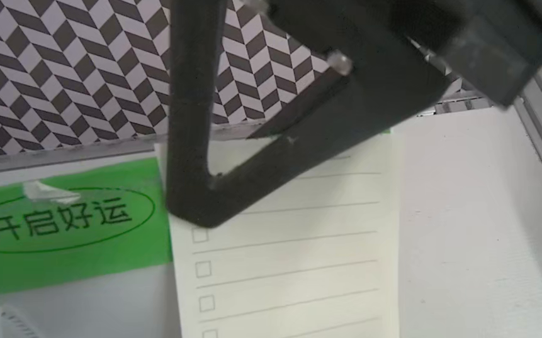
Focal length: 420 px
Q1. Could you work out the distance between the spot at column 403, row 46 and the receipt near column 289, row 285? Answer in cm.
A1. 8.9 cm

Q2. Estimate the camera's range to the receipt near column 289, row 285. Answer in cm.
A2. 14.7 cm

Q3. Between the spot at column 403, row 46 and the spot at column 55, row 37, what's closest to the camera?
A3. The spot at column 403, row 46

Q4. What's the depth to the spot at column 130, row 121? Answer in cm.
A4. 60.5 cm

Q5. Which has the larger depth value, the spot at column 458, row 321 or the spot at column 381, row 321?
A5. The spot at column 458, row 321

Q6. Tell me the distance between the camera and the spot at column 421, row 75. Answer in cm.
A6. 9.2 cm

